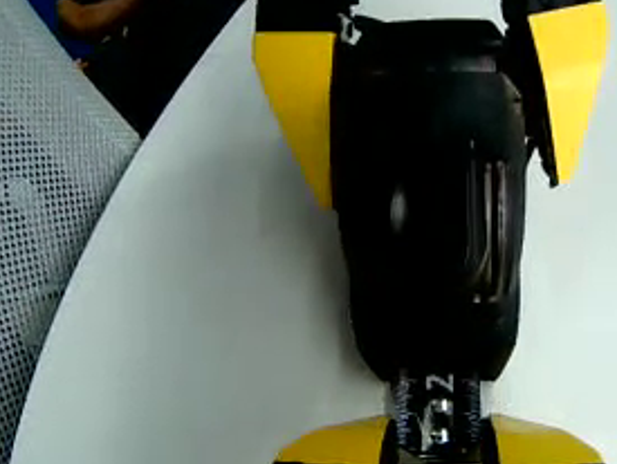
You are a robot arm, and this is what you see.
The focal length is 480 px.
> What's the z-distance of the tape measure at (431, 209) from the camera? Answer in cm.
Somewhere near 9.8 centimeters.
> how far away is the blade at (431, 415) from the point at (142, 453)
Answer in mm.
~97 millimeters
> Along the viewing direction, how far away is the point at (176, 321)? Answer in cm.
Around 17.5 centimeters.
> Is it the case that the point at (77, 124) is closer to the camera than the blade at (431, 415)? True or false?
False
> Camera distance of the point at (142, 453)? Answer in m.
About 0.142 meters from the camera.
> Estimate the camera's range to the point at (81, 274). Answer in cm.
The camera is 20.6 centimeters from the point at (81, 274).
